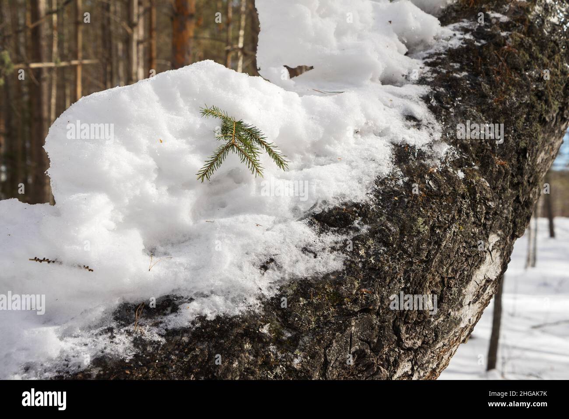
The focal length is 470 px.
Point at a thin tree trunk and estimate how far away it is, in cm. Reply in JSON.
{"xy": [495, 329], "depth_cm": 419.8}
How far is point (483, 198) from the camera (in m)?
1.220
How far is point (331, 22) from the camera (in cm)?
153.2
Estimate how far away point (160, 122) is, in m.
1.142
